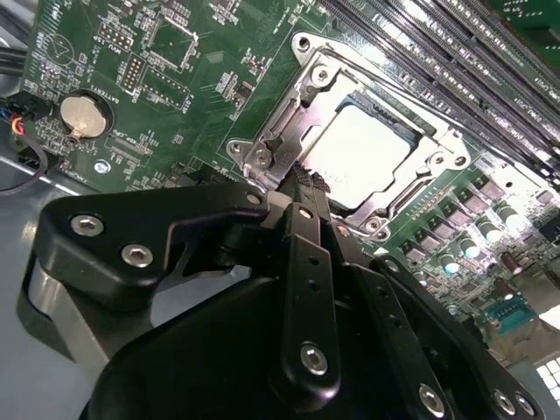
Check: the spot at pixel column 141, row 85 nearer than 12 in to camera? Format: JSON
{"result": true}
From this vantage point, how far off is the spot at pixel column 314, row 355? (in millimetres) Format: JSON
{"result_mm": 64}
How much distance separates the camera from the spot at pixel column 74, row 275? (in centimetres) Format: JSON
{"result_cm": 6.7}
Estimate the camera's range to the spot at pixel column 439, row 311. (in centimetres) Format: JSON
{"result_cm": 10.3}
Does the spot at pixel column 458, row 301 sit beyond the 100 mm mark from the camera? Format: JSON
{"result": true}
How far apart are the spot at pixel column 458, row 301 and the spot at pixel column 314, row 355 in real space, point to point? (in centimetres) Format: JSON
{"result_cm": 19.9}
